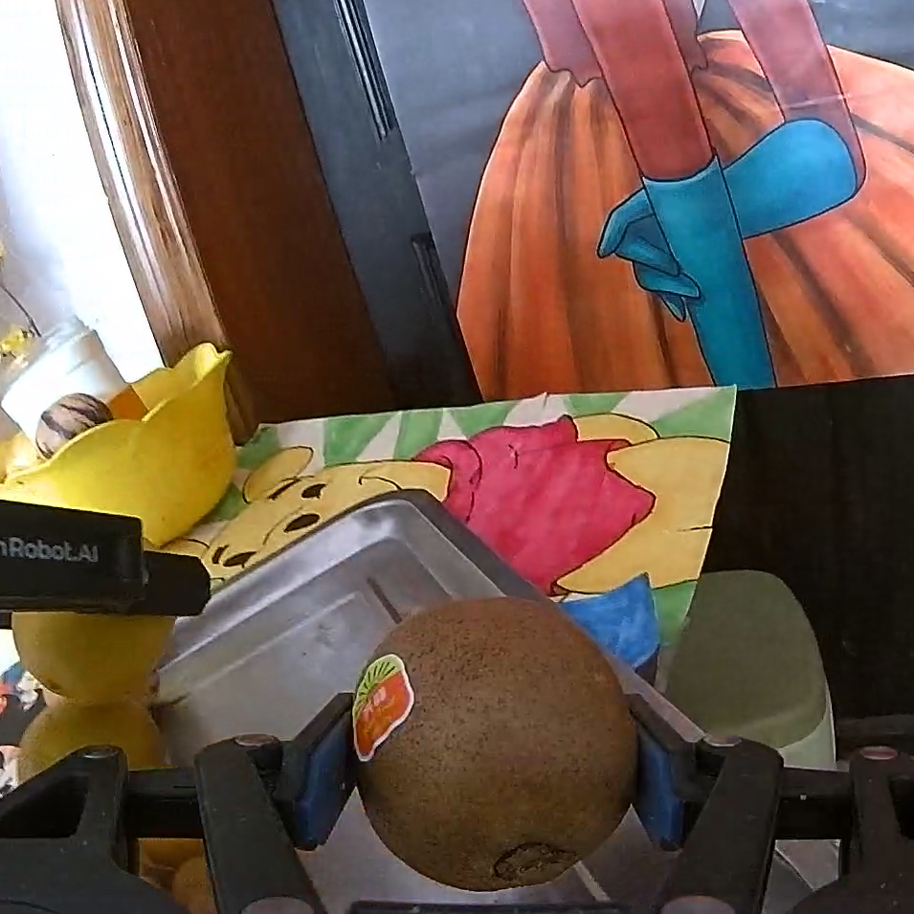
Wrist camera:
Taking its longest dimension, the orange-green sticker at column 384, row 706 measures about 0.8 inches.
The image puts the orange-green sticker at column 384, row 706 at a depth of 4.6 inches.
